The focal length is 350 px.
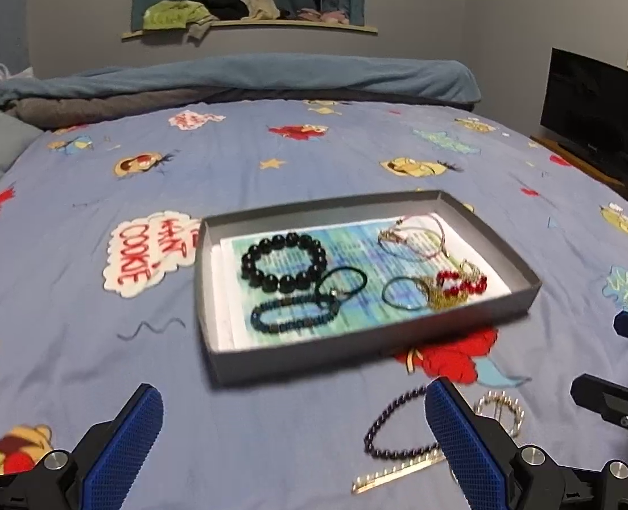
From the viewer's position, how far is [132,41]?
1.647 m

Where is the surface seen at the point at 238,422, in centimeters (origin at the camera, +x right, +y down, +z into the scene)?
(-4.8, 10.8, 20.4)

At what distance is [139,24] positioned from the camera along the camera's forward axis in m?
1.591

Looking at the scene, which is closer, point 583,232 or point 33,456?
point 33,456

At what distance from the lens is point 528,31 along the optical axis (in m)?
1.416

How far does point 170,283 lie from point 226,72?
3.028 feet

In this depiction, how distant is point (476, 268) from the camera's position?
0.344m

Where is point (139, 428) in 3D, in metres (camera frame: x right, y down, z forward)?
(-0.050, 0.049, 0.082)

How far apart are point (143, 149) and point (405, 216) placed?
53.6 cm

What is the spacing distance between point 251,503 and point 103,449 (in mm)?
132

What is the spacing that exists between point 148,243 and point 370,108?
848mm

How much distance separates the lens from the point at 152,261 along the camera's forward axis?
33.6 cm

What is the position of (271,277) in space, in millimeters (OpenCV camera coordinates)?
(-38, 19, 308)

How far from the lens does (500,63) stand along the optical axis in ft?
5.667

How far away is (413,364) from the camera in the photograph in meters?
0.246

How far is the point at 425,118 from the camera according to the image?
92.8cm

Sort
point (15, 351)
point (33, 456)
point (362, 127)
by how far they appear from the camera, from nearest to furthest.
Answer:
point (33, 456), point (15, 351), point (362, 127)

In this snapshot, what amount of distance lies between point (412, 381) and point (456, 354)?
4.7cm

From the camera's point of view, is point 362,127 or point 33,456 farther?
point 362,127

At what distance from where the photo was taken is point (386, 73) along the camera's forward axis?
1.093 metres

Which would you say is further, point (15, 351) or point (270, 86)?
point (270, 86)

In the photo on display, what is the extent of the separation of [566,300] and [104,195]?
632 millimetres

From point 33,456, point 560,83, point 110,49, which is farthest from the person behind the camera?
point 110,49
